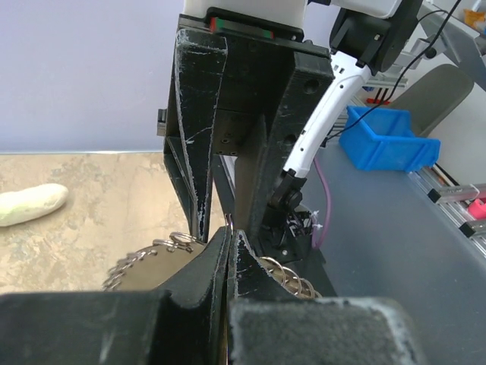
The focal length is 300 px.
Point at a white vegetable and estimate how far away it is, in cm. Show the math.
Location: (27, 204)
Edges: (29, 188), (36, 218)
Span in the image = √((36 − 29)² + (218 − 188)²) = 31 px
True span ≈ 5.0 cm
Depth = focal length × true span ÷ span in the image = 300 × 5.0 ÷ 31 = 48.4 cm
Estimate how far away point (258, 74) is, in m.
0.153
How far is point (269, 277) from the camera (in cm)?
8.6
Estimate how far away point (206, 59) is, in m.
0.129
